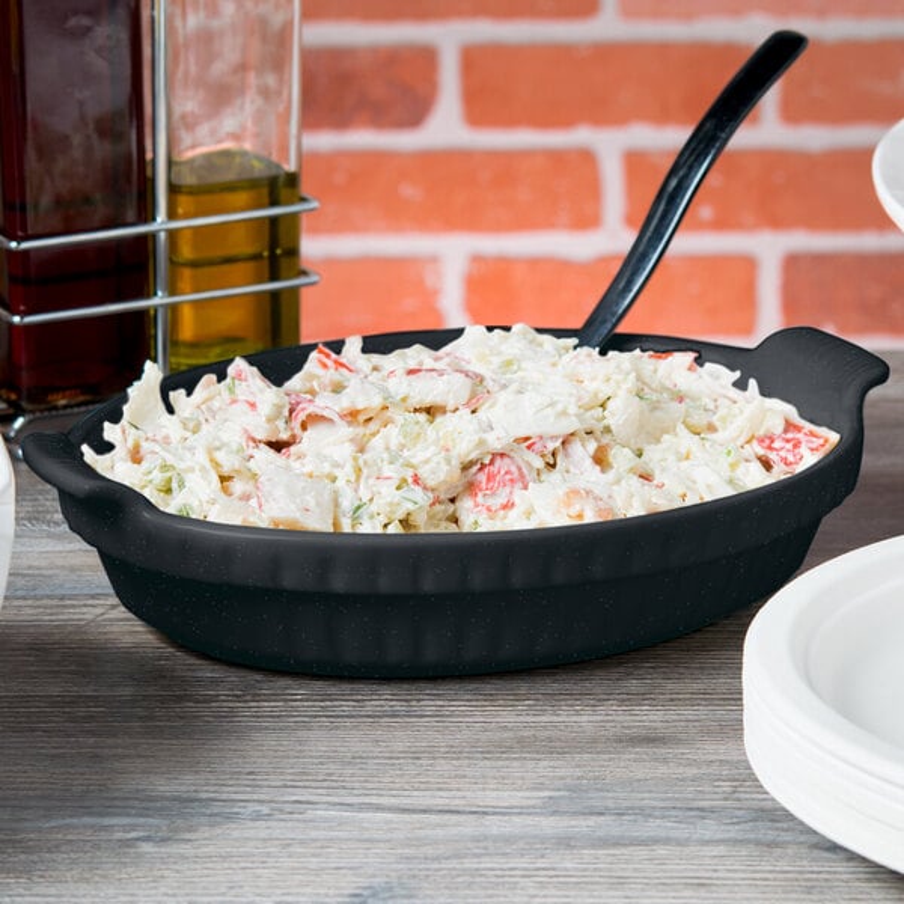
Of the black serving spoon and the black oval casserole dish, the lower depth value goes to the black oval casserole dish.
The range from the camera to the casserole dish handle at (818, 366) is 44.2 inches.
